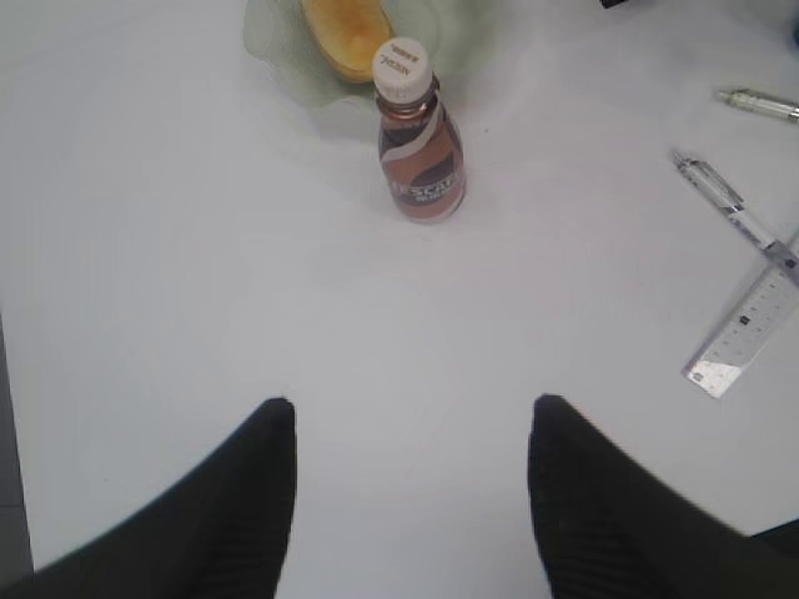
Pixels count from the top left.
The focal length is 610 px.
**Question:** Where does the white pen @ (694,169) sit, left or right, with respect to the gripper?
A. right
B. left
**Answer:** A.

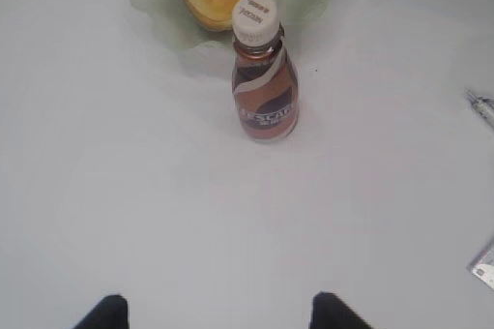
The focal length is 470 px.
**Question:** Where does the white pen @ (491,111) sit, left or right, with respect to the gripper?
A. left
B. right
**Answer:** B.

